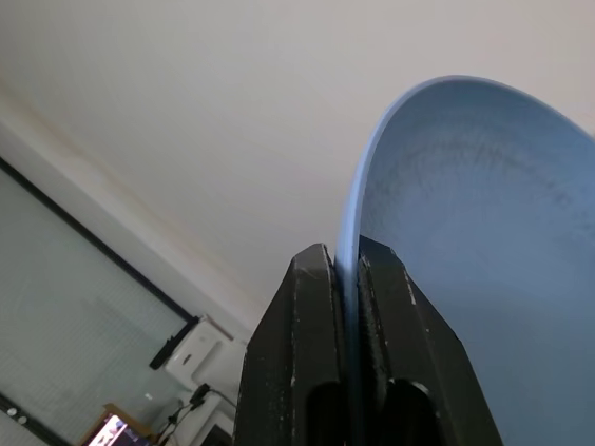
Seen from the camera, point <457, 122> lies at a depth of 0.16 m.
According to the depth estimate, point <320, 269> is 0.08 m from the camera.
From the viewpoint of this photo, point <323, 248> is 0.08 m away.
